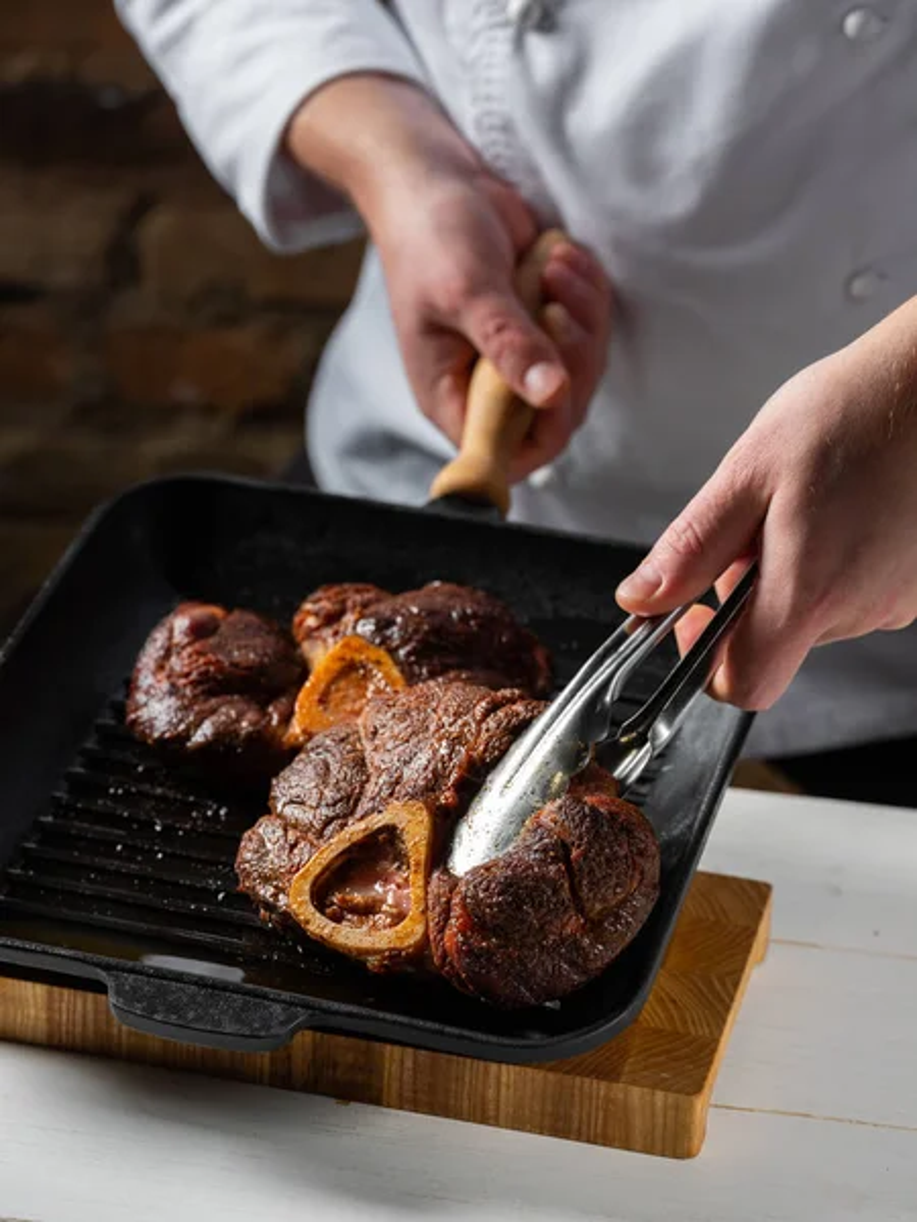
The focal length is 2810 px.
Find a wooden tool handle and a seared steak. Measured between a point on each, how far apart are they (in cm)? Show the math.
Wooden tool handle: pixel (496, 408), depth ~ 107.7 cm
Seared steak: pixel (481, 909), depth ~ 83.7 cm
Difference across the image ~ 16.7 cm
Depth difference = 107.7 - 83.7 = 24.0 cm
Distance = sqrt(difference across the image**2 + depth difference**2) = sqrt(16.7**2 + 24.0**2) = 29.2 cm
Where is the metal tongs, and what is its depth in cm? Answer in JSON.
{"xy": [591, 730], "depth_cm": 87.4}
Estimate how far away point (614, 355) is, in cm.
114.7
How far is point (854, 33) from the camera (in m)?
1.019
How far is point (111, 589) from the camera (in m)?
1.031
